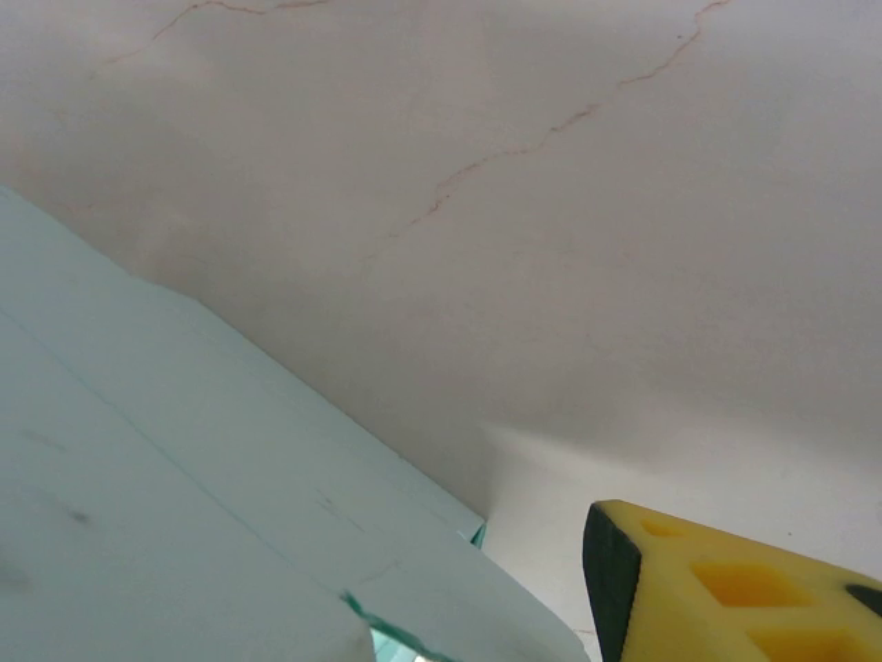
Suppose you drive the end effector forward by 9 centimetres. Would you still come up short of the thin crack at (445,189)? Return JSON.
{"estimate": true}
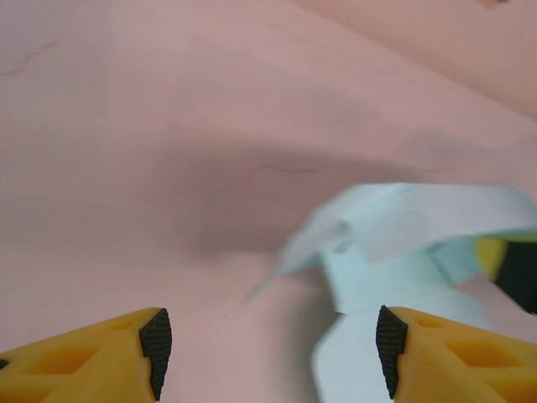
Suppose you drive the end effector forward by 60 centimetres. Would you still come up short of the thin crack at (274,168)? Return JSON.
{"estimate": false}
